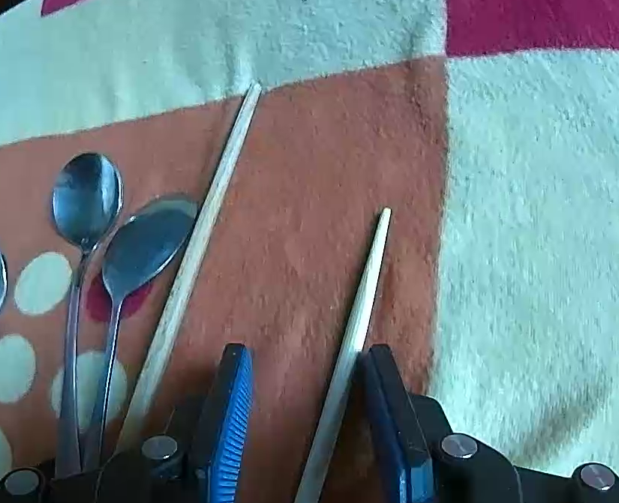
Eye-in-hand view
[request] distance camera the spot at (204, 412)
Tell me briefly.
[reply] Its depth is about 9.3 cm.
[request] I want to know how far the blanket at (596, 161) is from the camera. Tell me briefly.
[reply] About 13.0 cm.
[request] Which of these is closer to the viewer: the spot at (428, 194) or the spot at (76, 492)? Tell me briefly.
[reply] The spot at (76, 492) is closer.
[request] closer one? the spot at (542, 392) / the spot at (174, 372)
Tell me briefly.
[reply] the spot at (542, 392)
[request] Range to the spot at (166, 372)? Tell me briefly.
[reply] About 14.4 cm from the camera.
[request] How far off is the spot at (317, 283) from whoever took this picture? Tell me briefly.
[reply] The spot at (317, 283) sits about 14.4 cm away.
